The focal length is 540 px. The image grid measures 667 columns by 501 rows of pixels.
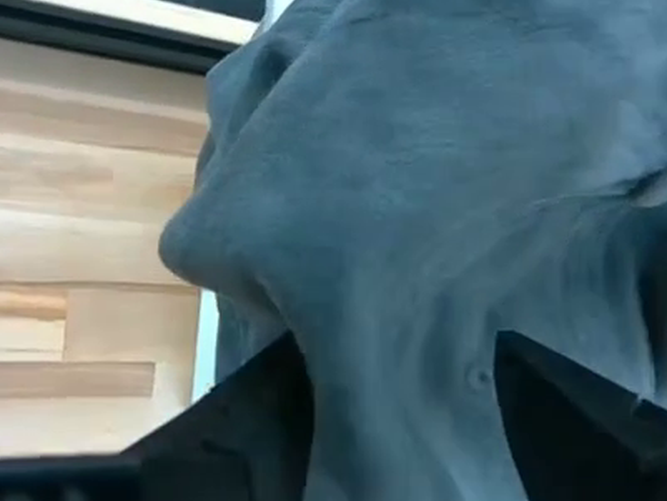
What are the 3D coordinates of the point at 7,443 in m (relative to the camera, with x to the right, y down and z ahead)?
(-0.206, 0.122, 0.349)

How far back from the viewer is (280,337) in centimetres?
9.9

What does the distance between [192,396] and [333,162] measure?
337 millimetres

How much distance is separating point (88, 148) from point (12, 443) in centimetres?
19.8

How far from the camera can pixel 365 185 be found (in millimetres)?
101

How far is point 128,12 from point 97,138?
8.9 centimetres

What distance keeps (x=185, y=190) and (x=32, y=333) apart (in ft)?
0.452

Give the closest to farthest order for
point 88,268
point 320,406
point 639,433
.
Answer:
point 639,433 → point 320,406 → point 88,268

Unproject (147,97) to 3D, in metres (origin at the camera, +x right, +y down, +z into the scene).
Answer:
(-0.133, -0.110, 0.394)

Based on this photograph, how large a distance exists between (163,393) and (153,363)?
0.075ft

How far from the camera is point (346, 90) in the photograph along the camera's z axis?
0.332ft

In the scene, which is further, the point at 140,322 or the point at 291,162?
the point at 140,322

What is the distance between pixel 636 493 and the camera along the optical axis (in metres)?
0.059

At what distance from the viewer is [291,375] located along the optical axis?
8.5cm

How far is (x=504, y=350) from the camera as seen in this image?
3.86 inches

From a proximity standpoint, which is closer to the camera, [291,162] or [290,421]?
[290,421]

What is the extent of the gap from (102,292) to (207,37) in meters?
0.195

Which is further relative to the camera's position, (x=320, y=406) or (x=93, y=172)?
(x=93, y=172)

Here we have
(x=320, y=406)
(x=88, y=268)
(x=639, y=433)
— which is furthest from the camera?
(x=88, y=268)

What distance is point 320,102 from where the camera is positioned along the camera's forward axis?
101 mm

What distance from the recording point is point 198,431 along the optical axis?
6.6 centimetres

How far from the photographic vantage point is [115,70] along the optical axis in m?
0.385

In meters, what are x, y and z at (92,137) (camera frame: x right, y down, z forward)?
(-0.164, -0.077, 0.377)
